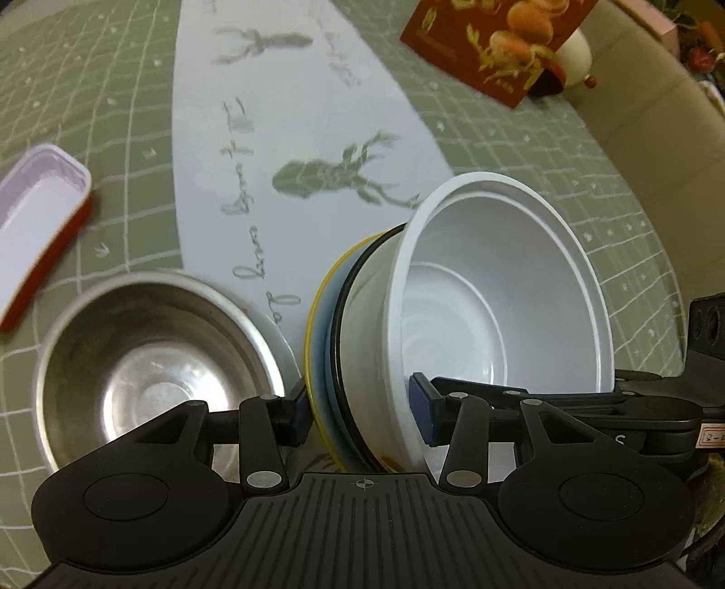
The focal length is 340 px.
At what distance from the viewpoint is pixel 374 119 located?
0.371m

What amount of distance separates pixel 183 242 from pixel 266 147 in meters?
0.132

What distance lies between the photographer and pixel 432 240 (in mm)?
163

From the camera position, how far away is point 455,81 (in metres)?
0.482

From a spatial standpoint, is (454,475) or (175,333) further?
(175,333)

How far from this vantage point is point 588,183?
19.84 inches

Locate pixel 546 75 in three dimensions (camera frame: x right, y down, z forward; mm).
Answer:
(371, -453, 503)

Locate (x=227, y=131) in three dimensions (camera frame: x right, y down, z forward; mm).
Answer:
(-142, -176, 304)

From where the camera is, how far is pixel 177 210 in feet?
0.851

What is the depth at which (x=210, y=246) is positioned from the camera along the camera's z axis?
259 millimetres

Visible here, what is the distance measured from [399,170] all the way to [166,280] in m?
0.265

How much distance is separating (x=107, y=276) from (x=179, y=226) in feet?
0.252

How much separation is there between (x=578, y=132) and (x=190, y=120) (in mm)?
756

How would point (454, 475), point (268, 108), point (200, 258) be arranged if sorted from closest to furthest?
point (454, 475) < point (200, 258) < point (268, 108)

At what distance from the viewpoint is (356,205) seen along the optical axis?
31.5 centimetres

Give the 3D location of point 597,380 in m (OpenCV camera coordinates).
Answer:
(0.122, 0.042, 0.142)

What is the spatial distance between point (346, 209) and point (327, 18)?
451mm

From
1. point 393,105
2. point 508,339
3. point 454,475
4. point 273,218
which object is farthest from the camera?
point 393,105

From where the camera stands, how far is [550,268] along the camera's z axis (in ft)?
0.518

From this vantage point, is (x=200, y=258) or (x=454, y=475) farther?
(x=200, y=258)

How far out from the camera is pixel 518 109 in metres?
0.517

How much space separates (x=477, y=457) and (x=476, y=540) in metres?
0.024

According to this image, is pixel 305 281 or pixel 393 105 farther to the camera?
pixel 393 105
